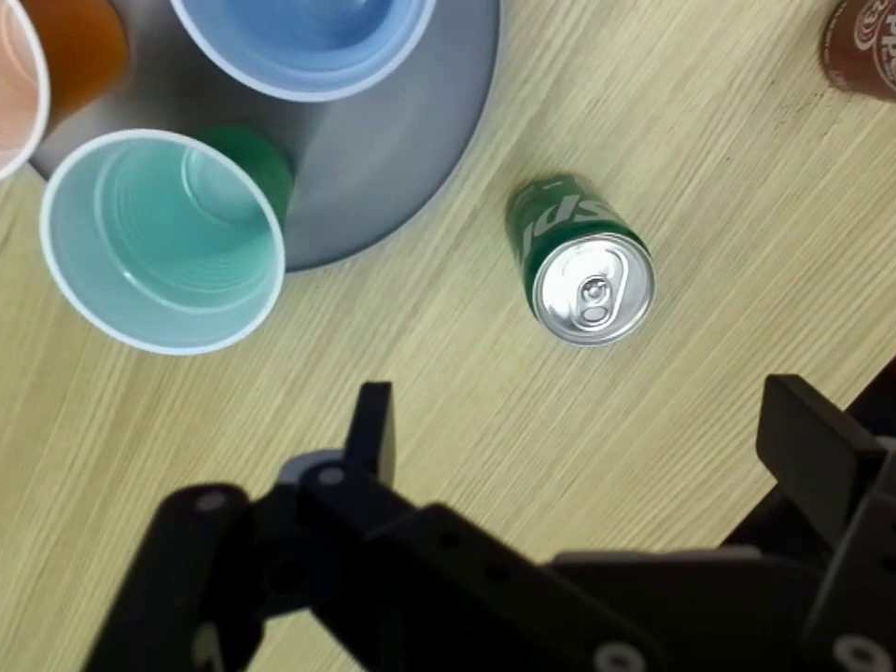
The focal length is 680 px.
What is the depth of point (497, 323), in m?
0.422
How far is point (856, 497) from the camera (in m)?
0.125
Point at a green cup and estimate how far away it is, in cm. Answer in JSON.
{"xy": [167, 202], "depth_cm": 32.2}
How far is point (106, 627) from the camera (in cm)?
8.4
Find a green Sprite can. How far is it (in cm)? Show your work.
Location: (586, 267)
Edges: (523, 277), (641, 241)
Size in the image = √((641 - 523)² + (277 - 241)²) = 123 px
Actual size ≈ 5.3 cm
Depth = focal length × actual size / size in the image = 680 × 5.3 / 123 = 29.3 cm
